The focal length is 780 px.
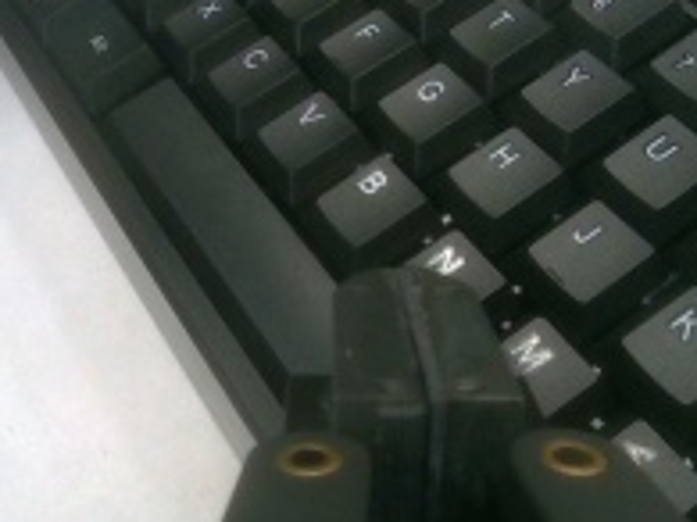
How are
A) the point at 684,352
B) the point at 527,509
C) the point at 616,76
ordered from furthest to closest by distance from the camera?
the point at 616,76, the point at 684,352, the point at 527,509

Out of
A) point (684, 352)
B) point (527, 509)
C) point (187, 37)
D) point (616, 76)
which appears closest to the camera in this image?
point (527, 509)

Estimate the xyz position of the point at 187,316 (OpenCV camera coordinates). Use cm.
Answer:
(-2.6, 0.9, 12.6)

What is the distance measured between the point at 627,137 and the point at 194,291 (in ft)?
0.242

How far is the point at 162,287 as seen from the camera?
129 mm

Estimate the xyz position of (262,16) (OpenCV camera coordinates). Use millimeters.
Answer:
(-17, -49, 155)

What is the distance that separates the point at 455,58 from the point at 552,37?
0.017 metres

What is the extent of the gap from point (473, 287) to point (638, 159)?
0.033 m

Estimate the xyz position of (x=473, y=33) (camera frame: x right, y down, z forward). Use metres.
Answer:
(0.022, -0.040, 0.138)

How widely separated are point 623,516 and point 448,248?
0.061m

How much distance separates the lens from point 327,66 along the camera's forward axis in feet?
0.468

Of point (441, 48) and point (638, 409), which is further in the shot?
point (441, 48)

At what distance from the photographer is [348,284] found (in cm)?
9.3

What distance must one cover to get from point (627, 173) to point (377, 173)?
38 millimetres

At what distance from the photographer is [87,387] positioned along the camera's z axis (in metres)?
0.136

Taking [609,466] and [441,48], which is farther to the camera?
[441,48]

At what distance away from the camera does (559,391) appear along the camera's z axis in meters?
0.103

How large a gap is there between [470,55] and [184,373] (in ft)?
0.244

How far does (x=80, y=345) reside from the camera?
0.141 m

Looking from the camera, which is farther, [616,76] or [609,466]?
[616,76]

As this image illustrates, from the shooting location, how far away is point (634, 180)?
118 millimetres

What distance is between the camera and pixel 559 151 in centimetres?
12.5

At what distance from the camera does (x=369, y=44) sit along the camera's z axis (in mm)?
141
